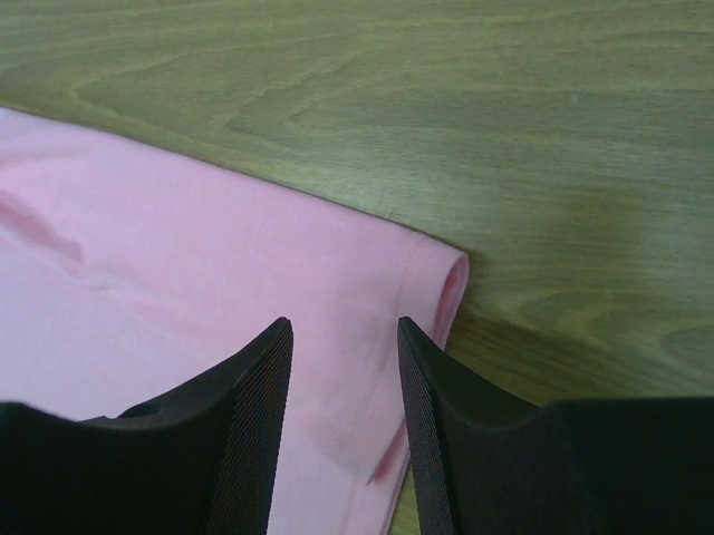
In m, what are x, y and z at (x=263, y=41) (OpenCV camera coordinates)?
(-0.046, -0.110, 0.210)

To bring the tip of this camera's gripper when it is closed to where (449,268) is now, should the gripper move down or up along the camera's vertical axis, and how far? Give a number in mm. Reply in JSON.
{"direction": "up", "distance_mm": 20}

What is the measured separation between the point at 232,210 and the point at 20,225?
0.203 metres

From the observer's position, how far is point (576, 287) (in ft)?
0.505

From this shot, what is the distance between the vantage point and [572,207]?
0.502ft

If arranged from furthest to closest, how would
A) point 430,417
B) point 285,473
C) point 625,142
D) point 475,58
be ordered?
point 285,473 > point 475,58 > point 625,142 > point 430,417

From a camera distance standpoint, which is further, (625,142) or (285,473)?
(285,473)

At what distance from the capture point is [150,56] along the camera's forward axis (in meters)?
0.247

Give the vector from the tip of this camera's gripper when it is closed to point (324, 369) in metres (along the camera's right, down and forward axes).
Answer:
(-0.011, 0.026, 0.053)

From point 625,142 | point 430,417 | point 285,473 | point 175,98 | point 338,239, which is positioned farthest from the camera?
point 175,98

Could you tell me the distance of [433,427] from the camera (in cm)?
6.8

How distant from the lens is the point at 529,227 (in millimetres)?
160

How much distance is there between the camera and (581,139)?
0.151 m

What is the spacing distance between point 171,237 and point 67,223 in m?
0.100

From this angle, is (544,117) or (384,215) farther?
(384,215)

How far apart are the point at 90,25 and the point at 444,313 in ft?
0.917

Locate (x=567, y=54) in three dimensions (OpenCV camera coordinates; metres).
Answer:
(0.072, -0.075, 0.151)

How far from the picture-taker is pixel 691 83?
13.6 centimetres

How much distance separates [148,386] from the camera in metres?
0.259

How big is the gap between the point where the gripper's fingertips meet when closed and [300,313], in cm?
6.1

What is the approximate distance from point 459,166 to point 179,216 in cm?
15.1

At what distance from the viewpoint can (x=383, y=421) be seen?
189 millimetres

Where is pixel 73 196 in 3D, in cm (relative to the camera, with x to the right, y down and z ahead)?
(-18.3, -4.7, 27.8)

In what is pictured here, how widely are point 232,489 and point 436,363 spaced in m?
0.050

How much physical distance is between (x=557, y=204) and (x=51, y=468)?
157mm

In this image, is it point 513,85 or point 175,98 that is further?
point 175,98

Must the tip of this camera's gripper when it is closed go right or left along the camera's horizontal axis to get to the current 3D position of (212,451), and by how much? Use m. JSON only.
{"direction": "left", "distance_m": 0.017}
